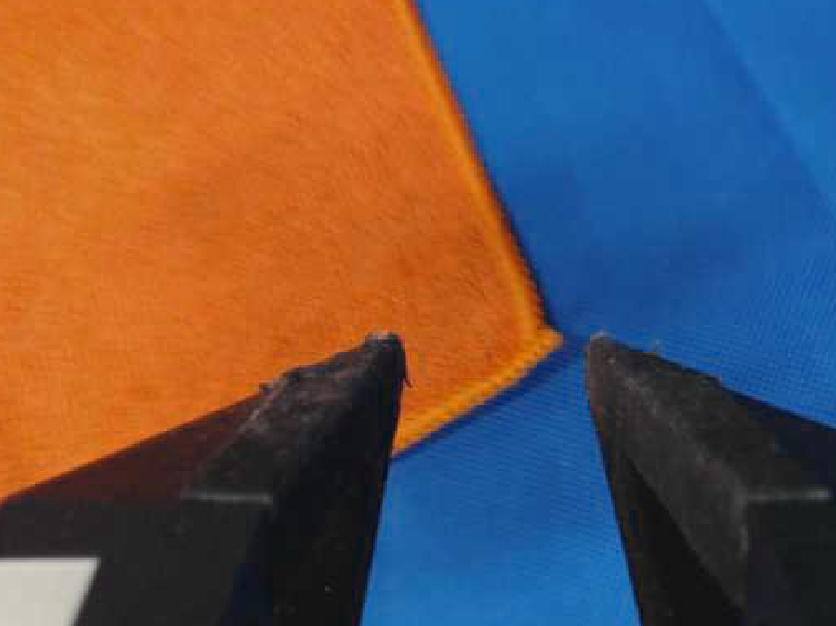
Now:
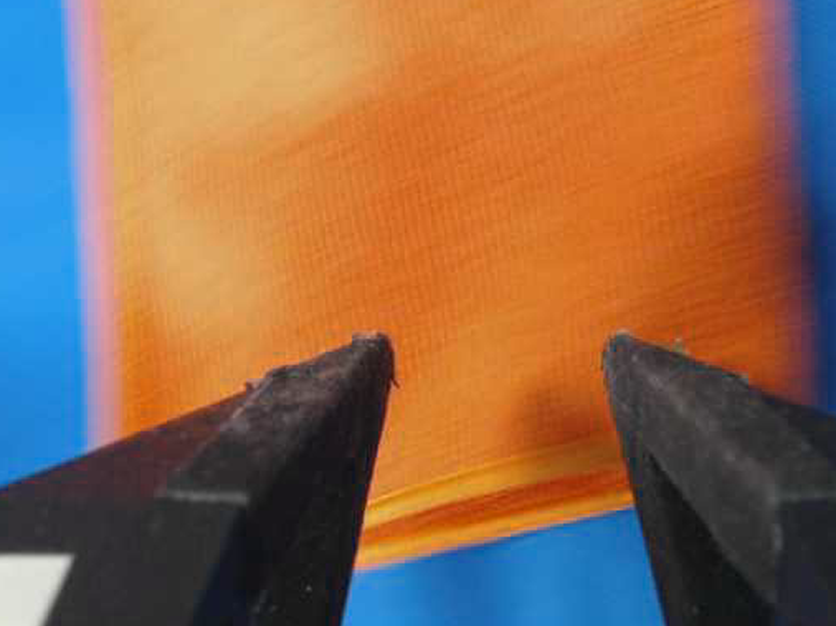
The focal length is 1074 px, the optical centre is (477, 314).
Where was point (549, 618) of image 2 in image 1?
out of view
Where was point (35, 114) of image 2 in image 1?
out of view
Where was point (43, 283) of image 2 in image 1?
out of view
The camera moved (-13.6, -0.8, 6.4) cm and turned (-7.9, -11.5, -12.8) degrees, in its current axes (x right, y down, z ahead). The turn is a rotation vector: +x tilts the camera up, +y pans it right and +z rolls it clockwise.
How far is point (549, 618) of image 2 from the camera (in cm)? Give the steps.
Match in image 1: out of view, so can't triangulate
Depth by eye ~ 20.8 cm
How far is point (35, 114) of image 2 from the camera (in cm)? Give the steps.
Match in image 1: out of view, so can't triangulate
Depth by eye ~ 26.0 cm
